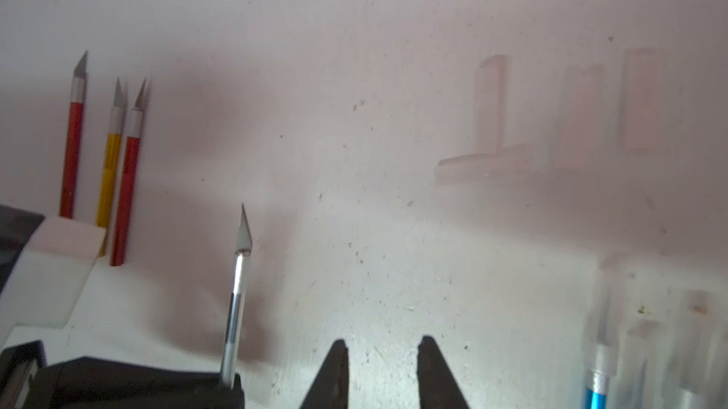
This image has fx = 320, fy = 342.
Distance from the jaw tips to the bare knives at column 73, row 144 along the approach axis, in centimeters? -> 19.0 cm.
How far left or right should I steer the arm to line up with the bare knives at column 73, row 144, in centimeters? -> 26.7 cm left.
